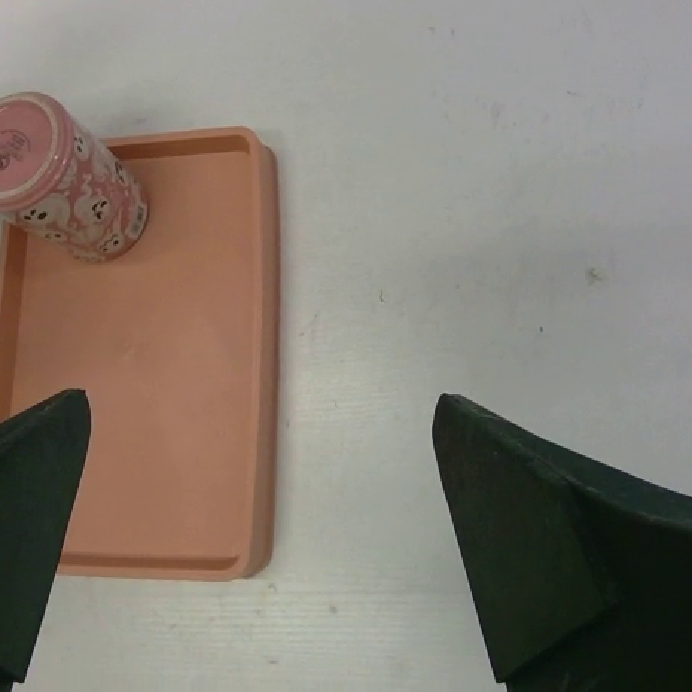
(1) In this picture, the pink mug at pixel (54, 179) is left of the gripper or right?
Solution: Left.
(2) Please report the distance between the fingertips and the tray at pixel (173, 426). No need to be exact.
Solution: Approx. 309 mm.
(3) How far ahead of your fingertips is the pink mug at pixel (54, 179), counting only the way the gripper faces? No need to be exact.
Solution: Approx. 232 mm.
